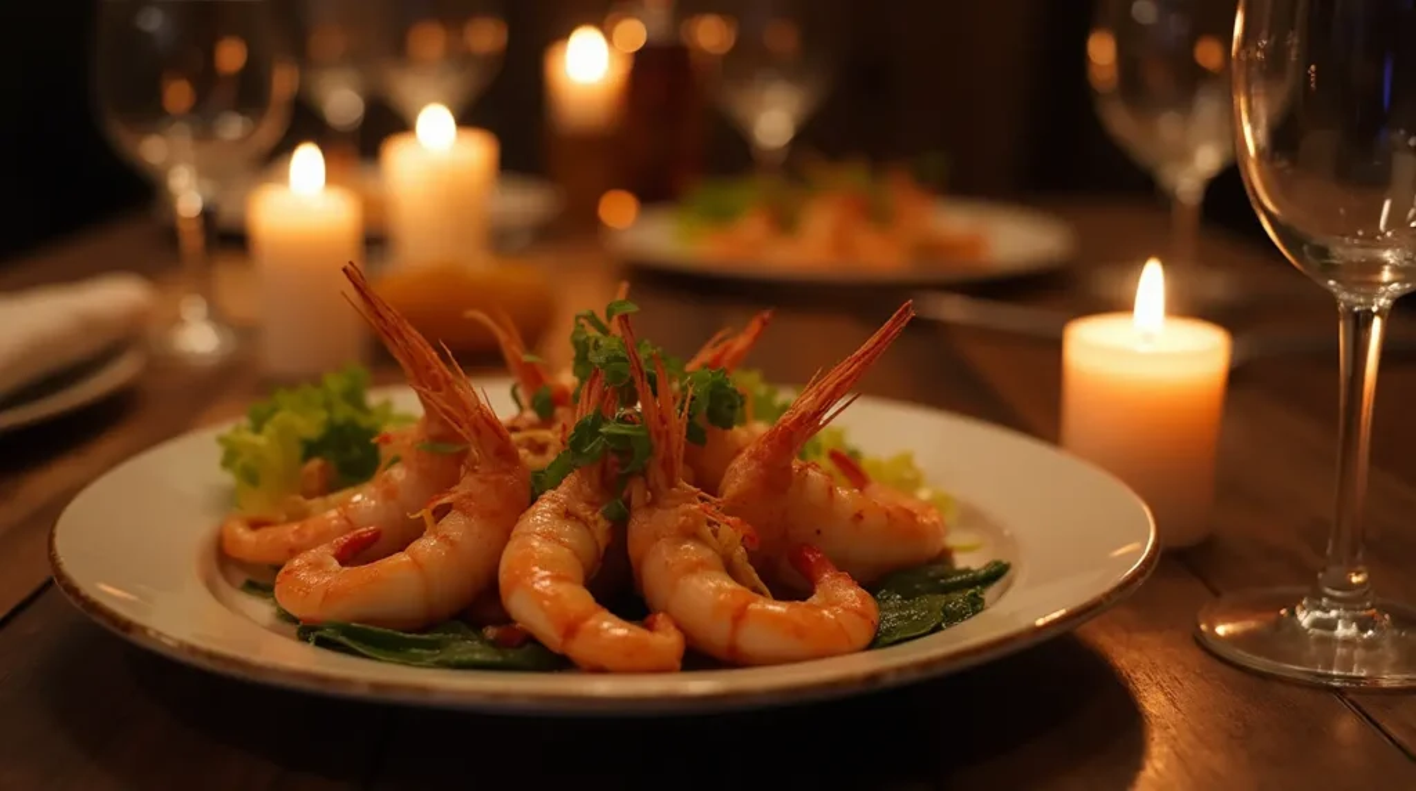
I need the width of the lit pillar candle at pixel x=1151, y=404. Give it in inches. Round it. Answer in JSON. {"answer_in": 2}
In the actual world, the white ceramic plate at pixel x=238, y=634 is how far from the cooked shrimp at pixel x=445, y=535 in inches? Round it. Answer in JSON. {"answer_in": 2}
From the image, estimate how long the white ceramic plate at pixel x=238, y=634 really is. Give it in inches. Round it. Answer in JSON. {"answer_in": 11}
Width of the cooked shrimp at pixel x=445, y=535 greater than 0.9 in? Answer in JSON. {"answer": true}
